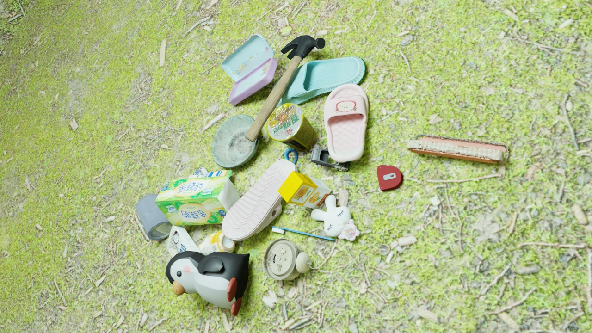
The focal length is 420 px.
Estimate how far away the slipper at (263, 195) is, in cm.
103.8
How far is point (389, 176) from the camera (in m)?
0.915
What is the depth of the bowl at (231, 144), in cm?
116.3
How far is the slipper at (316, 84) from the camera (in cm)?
109.5
